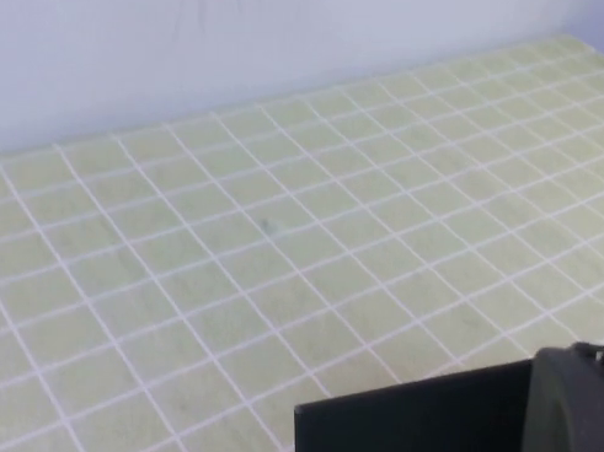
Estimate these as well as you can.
The white wall located at (228, 30) is how far from the camera (mm)? Return JSON. Answer: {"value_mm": 655}
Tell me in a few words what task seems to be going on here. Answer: Unclear, possibly handling a flat black object
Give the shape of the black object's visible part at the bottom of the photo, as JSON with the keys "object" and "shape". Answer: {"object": "black object", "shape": "flat with straight edges"}
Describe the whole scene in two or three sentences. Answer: A pale yellow-green surface with a grid of white lines, like tiling, fills most of the view, with a plain whitish area above it. A flat black object with straight edges enters from the bottom, and a dark, blurry shape that may be part of the gripper is at the lower right.
Looking at this photo, what's the depth of the surface at (570, 335) (mm)? Return JSON. Answer: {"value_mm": 519}
depth from camera for the surface at (68, 178)
Use mm. Return JSON. Answer: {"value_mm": 594}
Depth of the surface at (421, 335) from the viewer (mm)? Return JSON. Answer: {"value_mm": 498}
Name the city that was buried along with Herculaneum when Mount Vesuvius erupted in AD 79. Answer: Pompeii was buried along with Herculaneum in that eruption.
